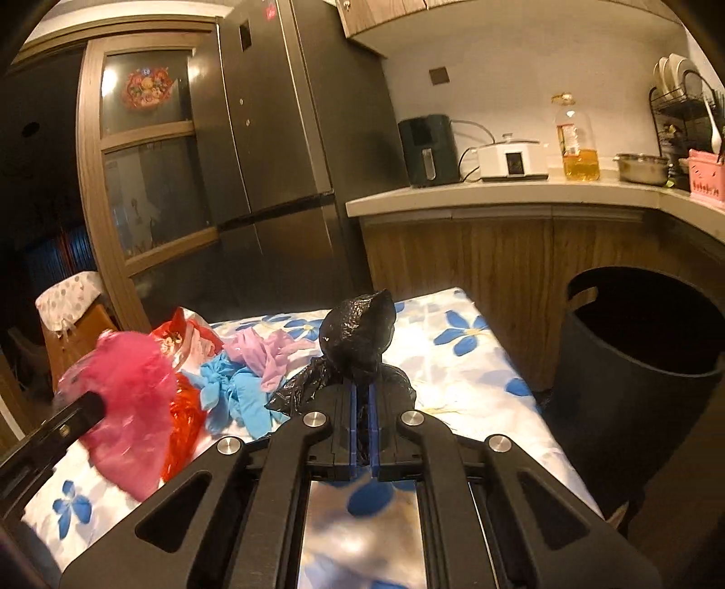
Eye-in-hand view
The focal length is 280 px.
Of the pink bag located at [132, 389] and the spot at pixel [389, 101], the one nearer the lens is the pink bag located at [132, 389].
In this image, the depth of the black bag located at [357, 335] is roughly 0.09 meters.
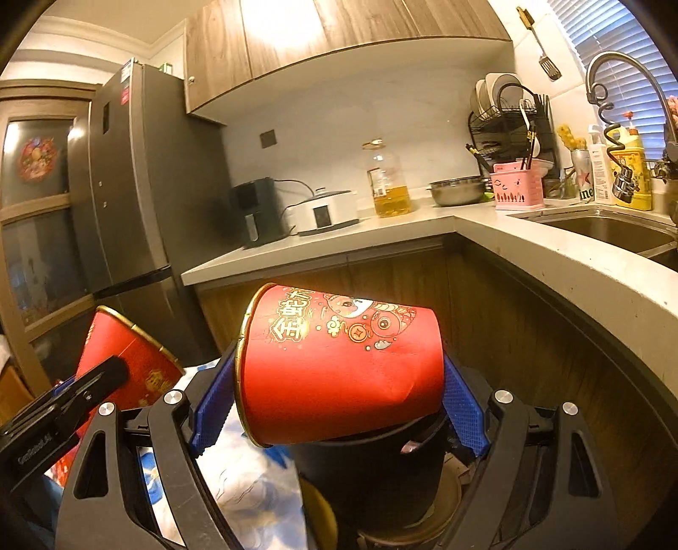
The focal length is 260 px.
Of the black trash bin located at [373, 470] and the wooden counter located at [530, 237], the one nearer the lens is the black trash bin.
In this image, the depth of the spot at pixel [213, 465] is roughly 0.23 meters.
